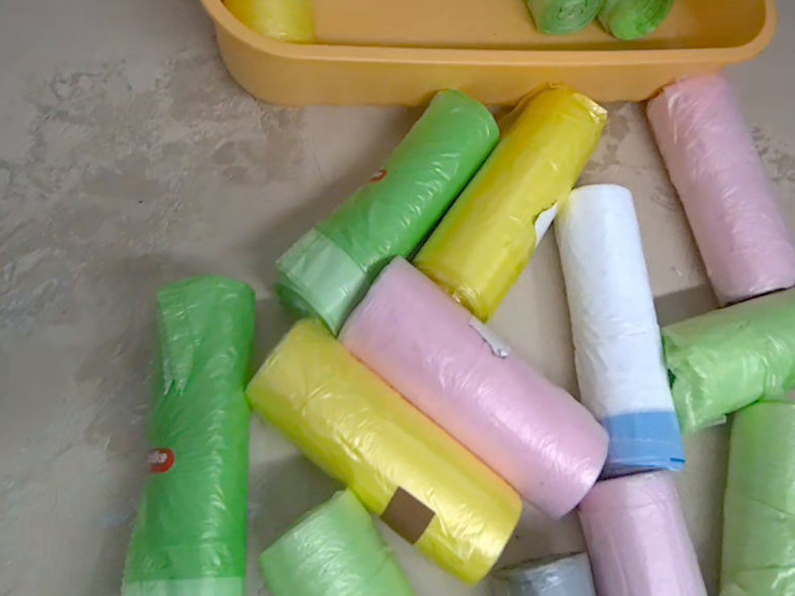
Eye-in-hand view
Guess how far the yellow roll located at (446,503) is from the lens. 29.7 cm
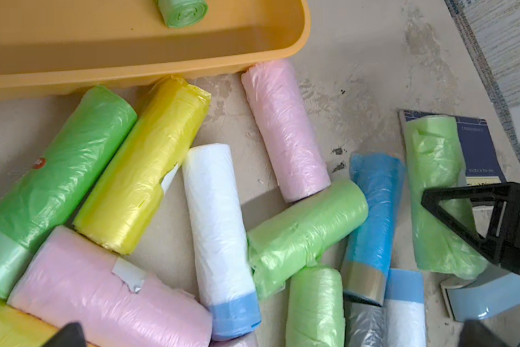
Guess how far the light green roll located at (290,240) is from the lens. 32.4 cm
